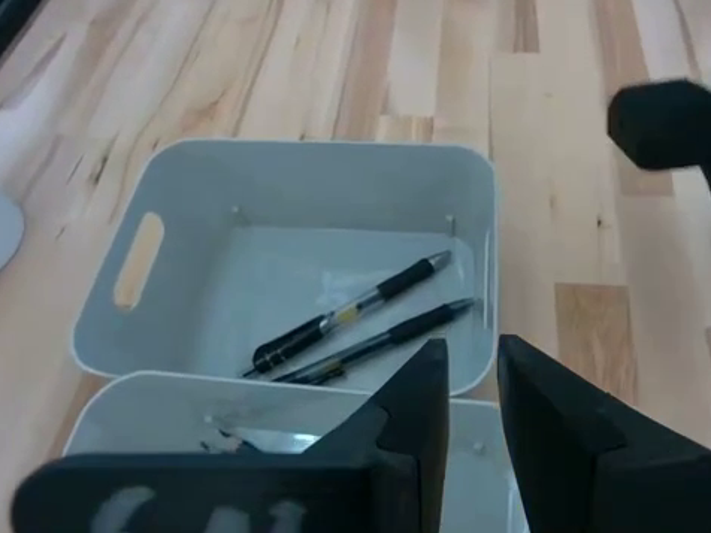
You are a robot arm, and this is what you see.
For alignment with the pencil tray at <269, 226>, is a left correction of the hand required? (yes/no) Yes
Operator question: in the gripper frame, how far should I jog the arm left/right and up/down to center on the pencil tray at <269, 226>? It's 0.120 meters left and 0.028 meters down in the gripper's frame.
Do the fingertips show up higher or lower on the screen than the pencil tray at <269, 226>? The fingertips are lower in the shot.
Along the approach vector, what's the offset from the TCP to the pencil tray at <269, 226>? 0.230 meters from the fingertips.
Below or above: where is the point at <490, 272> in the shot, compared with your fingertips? The point at <490, 272> appears above the fingertips in the shot.
